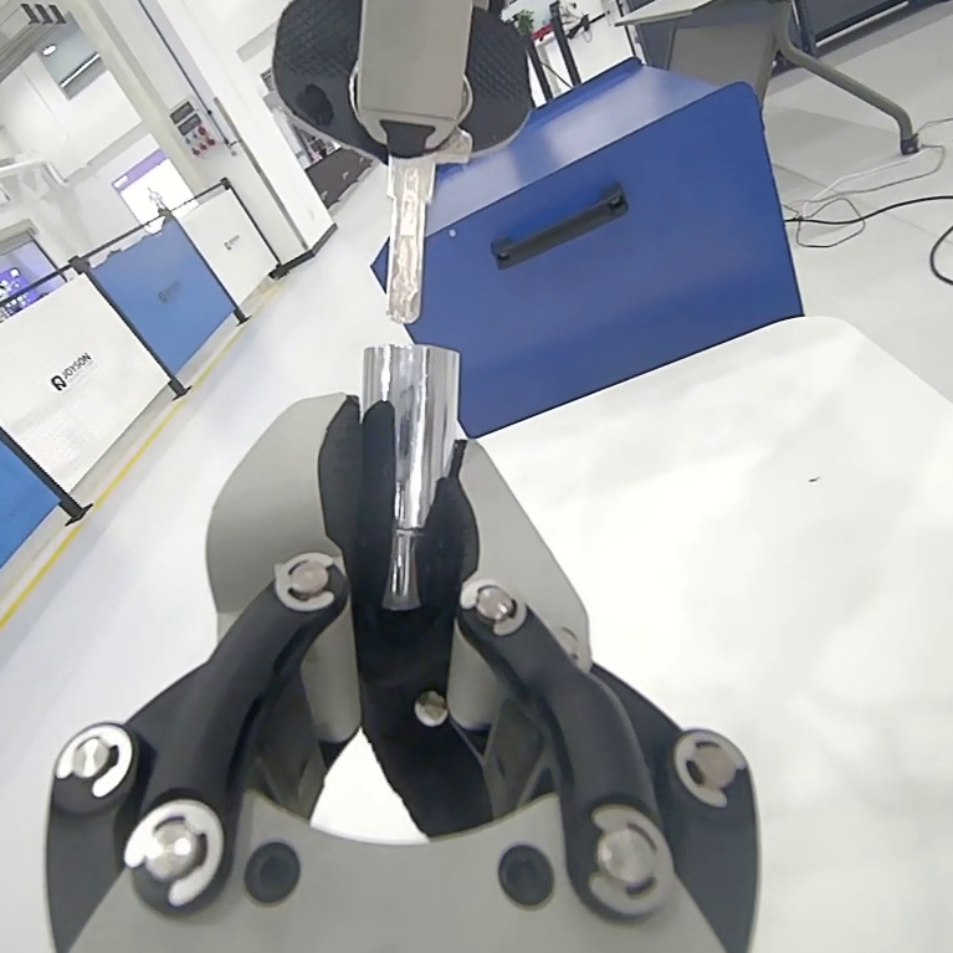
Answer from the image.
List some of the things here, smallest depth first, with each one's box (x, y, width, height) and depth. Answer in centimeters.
- blue box: [409, 61, 392, 376], 60.2 cm
- blue partition panel: [93, 224, 141, 150], 470.1 cm
- white partition panel: [176, 189, 104, 115], 568.1 cm

